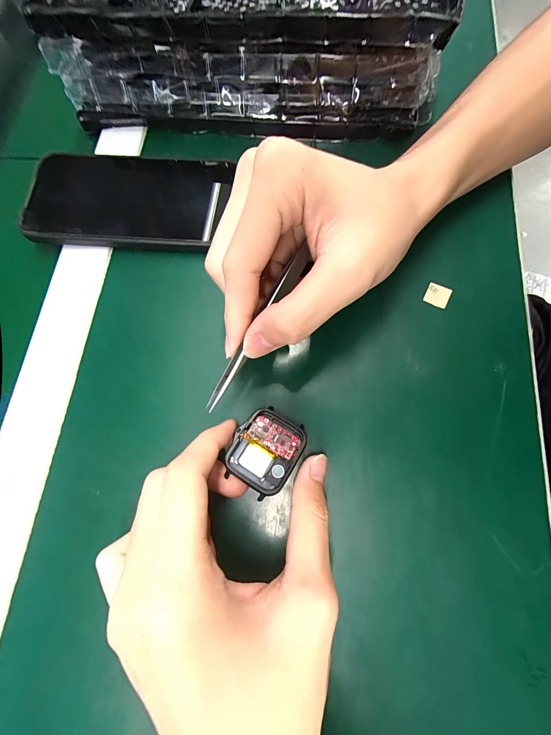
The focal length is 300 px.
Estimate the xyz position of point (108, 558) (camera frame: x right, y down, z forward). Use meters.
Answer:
(-0.087, 0.099, 0.155)

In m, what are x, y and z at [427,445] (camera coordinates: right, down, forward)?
(0.091, 0.046, 0.179)

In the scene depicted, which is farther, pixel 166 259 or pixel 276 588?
pixel 166 259

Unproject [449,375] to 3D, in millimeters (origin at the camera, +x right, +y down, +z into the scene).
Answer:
(112, 5, 192)

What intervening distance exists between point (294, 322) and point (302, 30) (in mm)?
190

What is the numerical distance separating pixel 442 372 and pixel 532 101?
172mm

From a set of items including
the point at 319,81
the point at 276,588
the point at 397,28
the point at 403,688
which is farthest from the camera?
the point at 319,81

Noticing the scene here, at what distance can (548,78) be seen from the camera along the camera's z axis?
0.183m

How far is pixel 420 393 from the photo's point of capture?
19.0 centimetres

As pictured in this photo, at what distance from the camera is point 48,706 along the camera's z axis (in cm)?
16.2

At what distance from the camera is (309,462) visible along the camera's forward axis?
168mm

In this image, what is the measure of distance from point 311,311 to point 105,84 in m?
0.275

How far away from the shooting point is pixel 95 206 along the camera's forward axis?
224 millimetres

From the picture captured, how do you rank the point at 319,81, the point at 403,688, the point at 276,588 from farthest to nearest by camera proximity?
1. the point at 319,81
2. the point at 403,688
3. the point at 276,588

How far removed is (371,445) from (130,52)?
321 mm

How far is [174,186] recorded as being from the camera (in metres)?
0.231

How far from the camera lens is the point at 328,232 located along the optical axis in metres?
0.141

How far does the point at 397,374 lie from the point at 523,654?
156 mm

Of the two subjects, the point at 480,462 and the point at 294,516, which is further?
the point at 480,462

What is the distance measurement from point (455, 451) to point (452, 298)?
0.102 meters

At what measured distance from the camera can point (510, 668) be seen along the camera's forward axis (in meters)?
0.152

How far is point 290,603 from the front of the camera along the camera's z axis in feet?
0.406

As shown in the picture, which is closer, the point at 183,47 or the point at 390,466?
the point at 390,466
